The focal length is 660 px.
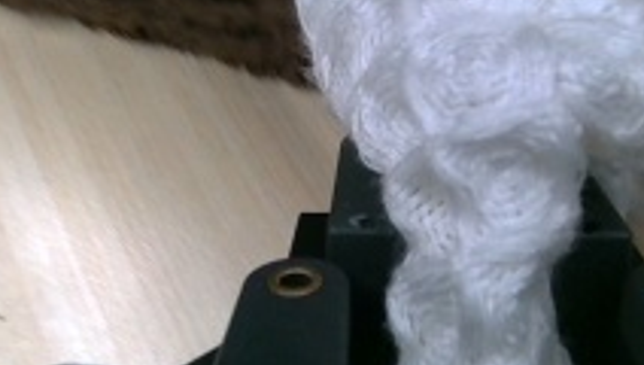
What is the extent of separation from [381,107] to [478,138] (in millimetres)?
12

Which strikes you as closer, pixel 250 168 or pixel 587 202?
pixel 587 202

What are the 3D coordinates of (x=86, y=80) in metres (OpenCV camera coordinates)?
(-0.054, -0.024, 0.156)

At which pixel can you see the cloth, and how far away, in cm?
(533, 22), 6.4 cm

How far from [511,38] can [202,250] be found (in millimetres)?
92

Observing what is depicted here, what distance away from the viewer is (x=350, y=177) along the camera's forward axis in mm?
86

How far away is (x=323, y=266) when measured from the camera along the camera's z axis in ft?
0.250

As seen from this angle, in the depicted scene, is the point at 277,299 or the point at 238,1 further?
the point at 238,1

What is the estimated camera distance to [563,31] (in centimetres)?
6.3

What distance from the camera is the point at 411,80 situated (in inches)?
2.71

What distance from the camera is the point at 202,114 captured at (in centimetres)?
15.1

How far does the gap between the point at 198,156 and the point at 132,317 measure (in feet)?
0.117

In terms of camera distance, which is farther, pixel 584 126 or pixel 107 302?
pixel 107 302

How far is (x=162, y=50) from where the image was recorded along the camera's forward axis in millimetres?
158

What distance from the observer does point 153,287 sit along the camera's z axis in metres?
0.138

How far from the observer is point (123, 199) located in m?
0.145

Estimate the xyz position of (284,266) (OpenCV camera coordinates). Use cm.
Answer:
(-0.4, 0.9, 7.7)

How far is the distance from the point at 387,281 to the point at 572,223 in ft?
0.073
